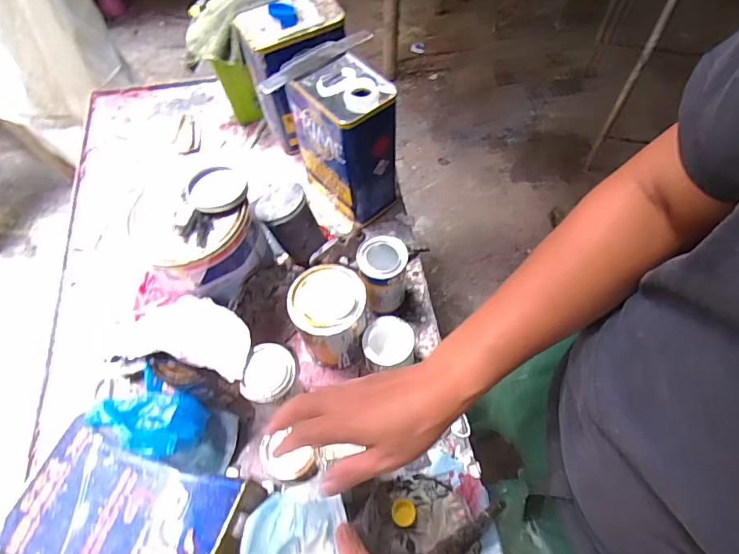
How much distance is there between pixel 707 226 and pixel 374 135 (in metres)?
0.46

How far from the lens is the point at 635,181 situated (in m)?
0.38

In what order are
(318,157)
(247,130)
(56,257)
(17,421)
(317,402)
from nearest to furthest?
(317,402)
(318,157)
(247,130)
(17,421)
(56,257)

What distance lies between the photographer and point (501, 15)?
7.664 feet

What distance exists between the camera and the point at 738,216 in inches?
9.88

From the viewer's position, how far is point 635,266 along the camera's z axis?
0.38 m

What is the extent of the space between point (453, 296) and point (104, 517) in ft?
3.99

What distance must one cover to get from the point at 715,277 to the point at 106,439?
0.63 metres

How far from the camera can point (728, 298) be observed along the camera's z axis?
26.7cm

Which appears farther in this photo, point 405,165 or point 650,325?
point 405,165

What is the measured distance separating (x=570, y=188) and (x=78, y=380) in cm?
168.1

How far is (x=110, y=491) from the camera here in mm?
546

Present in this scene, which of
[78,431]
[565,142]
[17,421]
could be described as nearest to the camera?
[78,431]

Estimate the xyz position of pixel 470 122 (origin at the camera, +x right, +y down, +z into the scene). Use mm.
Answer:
(448, -680, 2043)

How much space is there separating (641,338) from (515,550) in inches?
15.90

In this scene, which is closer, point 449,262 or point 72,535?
point 72,535

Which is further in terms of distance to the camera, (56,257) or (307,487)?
(56,257)

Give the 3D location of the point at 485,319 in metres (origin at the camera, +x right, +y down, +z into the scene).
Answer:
(0.100, 0.036, 0.400)

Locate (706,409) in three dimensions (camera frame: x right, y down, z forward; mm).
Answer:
(211, 82, 289)

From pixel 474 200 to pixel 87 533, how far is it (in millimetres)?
1581

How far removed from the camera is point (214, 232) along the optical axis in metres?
0.62

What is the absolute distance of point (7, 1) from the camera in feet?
3.77

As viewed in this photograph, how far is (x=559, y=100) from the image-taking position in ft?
6.80
